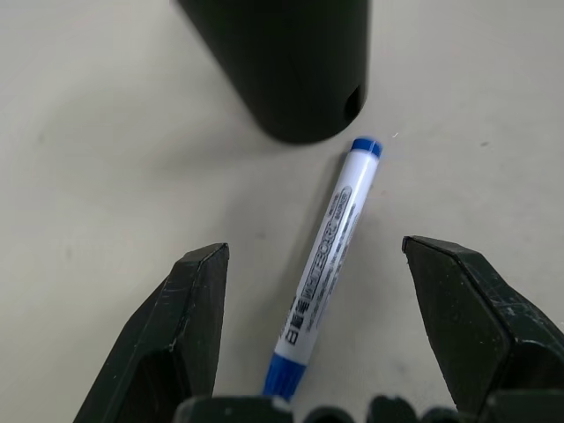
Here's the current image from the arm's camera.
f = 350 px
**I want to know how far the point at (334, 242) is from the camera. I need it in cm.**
Roughly 14 cm from the viewpoint.

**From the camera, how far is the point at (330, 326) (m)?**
I'd say 0.14 m.

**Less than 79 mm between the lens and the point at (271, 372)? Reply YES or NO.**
NO

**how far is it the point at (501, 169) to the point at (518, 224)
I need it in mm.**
Straight line: 24 mm.

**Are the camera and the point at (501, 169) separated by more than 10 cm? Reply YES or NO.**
YES

